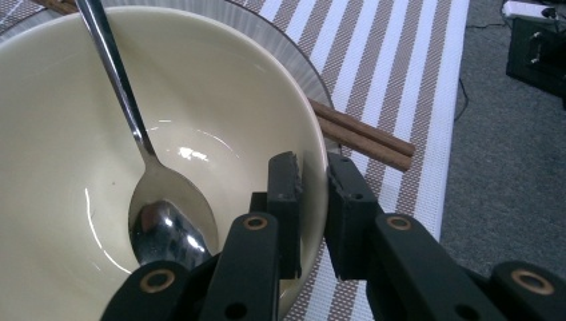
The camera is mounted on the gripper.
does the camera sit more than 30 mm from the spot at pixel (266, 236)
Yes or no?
Yes.
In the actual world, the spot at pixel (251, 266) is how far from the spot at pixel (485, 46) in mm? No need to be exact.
1432 mm.
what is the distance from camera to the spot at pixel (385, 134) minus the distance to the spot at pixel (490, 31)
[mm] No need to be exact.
-1027 mm.
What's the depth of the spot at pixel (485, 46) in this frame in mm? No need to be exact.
1136 mm.
